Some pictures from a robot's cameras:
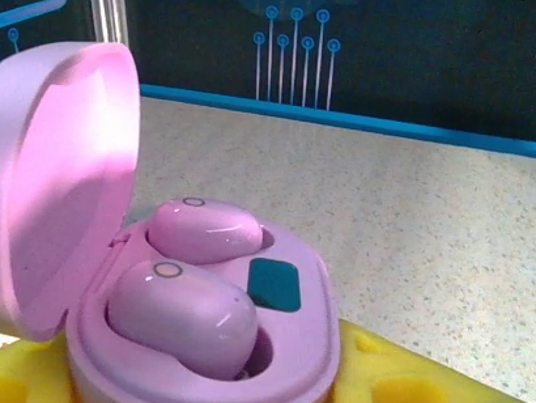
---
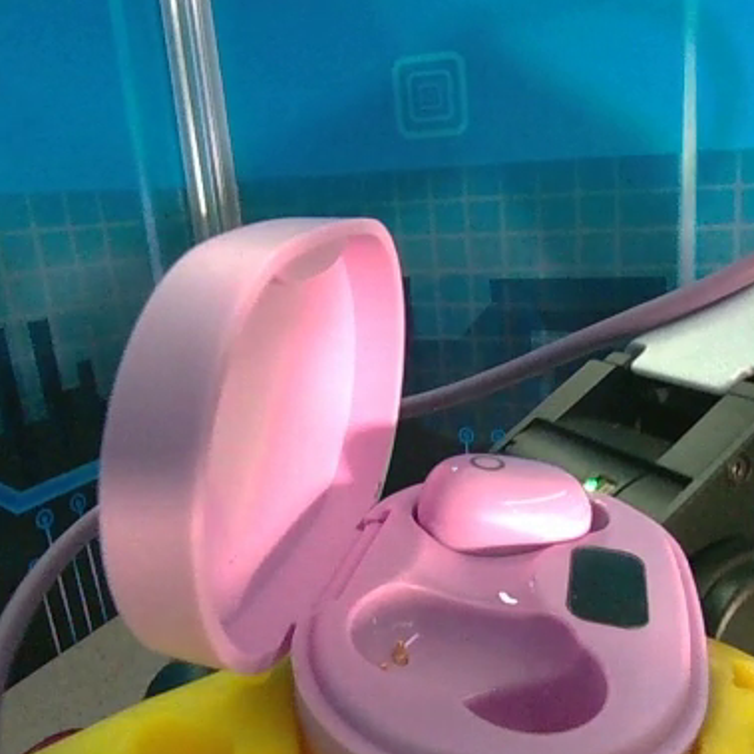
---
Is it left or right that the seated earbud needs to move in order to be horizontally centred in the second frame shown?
Left.
